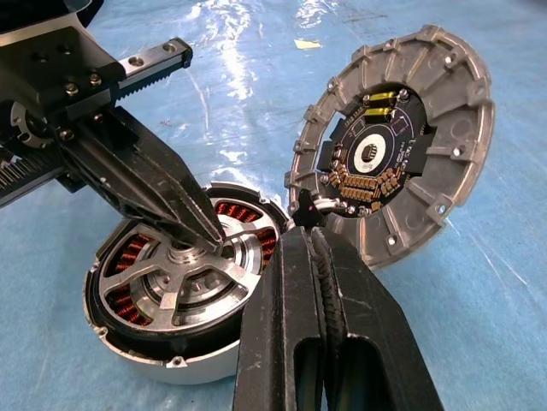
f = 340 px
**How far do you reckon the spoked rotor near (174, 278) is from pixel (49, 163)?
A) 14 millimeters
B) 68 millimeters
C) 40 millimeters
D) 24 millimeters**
B

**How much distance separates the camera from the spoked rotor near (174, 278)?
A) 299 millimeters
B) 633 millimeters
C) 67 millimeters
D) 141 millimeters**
D

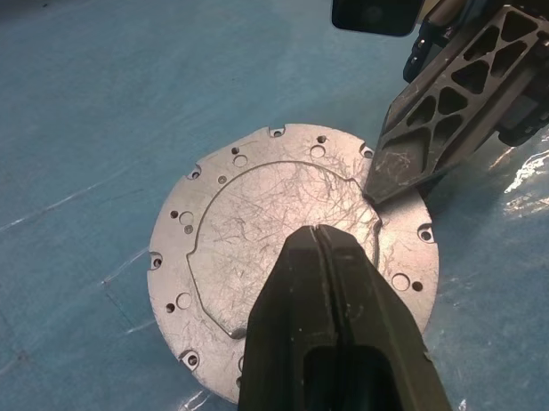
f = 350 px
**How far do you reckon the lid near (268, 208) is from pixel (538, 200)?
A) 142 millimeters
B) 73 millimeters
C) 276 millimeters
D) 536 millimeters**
A

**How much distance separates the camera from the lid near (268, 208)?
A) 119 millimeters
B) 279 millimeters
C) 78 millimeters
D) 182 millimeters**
A

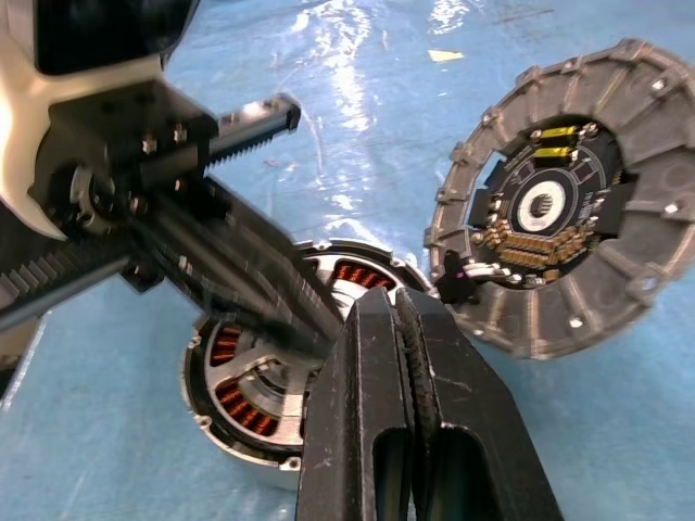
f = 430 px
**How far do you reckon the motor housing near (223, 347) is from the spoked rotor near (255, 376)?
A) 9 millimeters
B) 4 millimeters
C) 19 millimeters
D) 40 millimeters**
C

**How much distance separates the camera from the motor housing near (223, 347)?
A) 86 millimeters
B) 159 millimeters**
B

